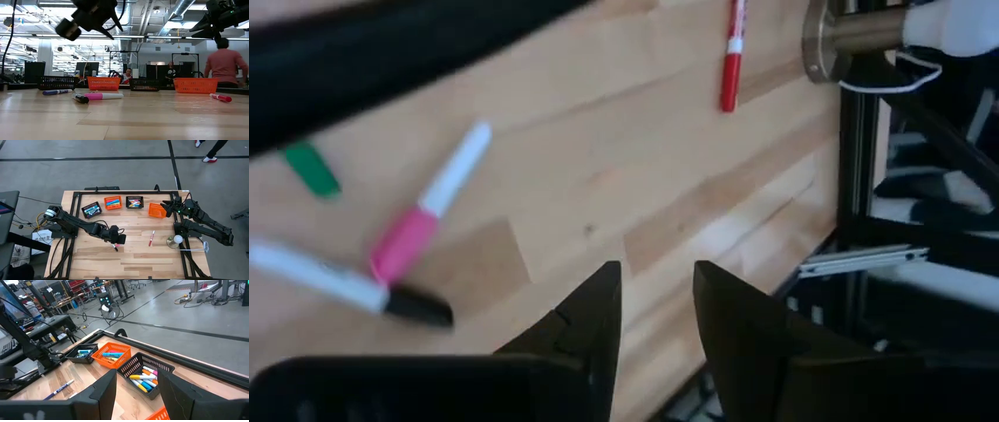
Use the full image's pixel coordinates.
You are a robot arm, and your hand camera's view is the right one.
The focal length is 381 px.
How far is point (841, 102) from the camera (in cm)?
46.5
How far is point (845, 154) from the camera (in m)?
0.49
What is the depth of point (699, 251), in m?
0.34
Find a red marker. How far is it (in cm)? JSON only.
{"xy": [729, 59], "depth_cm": 30.3}
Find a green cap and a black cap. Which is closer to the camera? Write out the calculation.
Green cap: at (311, 170), depth ≈ 14.9 cm
Black cap: at (420, 309), depth ≈ 18.3 cm
Comparison: 14.9 < 18.3
Answer: green cap
